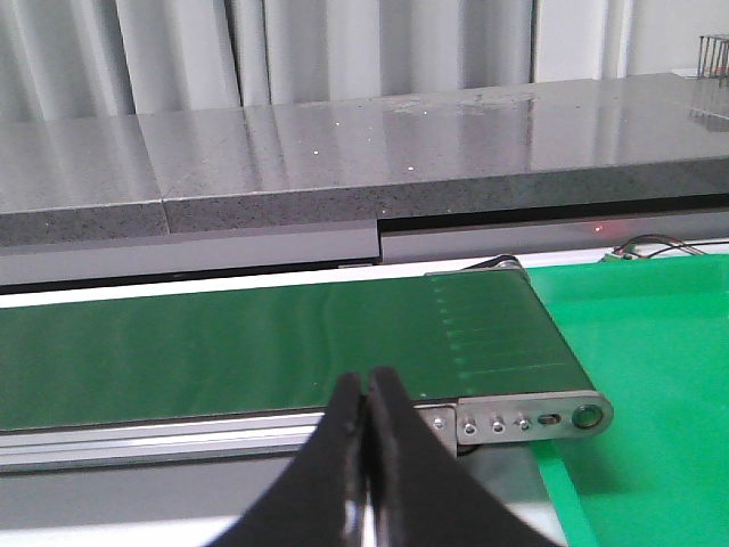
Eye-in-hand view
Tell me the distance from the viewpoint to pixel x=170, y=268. About 62.6 cm
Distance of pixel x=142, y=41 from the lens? About 114.5 cm
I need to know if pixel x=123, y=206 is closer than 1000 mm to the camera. Yes
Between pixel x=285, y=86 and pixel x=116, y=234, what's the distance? About 67.4 cm
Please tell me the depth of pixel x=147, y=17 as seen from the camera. About 112.9 cm
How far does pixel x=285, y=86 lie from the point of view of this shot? About 117.4 cm
